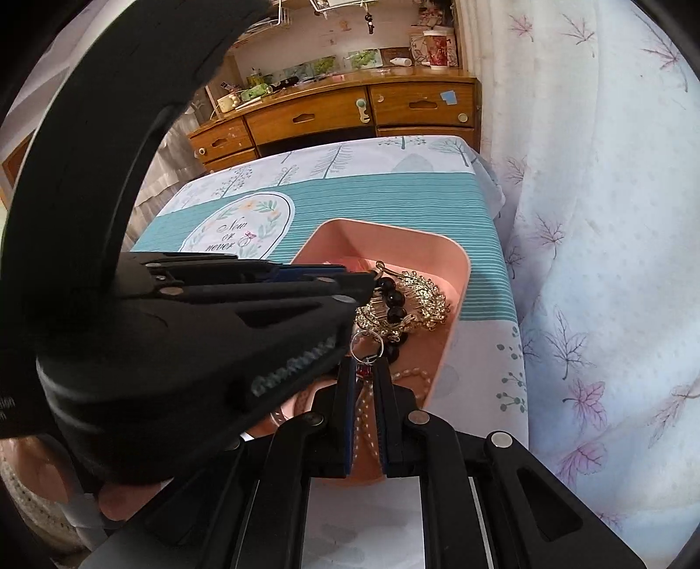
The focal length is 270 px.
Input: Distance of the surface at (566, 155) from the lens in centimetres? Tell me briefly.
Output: The z-distance from the camera to the surface at (566, 155) is 26 centimetres.
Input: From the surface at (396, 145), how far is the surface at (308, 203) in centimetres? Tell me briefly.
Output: The estimated distance from the surface at (308, 203) to the surface at (396, 145) is 20 centimetres.
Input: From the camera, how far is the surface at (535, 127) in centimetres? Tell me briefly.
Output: The surface at (535, 127) sits 28 centimetres from the camera.
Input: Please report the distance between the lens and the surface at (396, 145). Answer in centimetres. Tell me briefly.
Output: From where the picture was taken, the surface at (396, 145) is about 40 centimetres away.
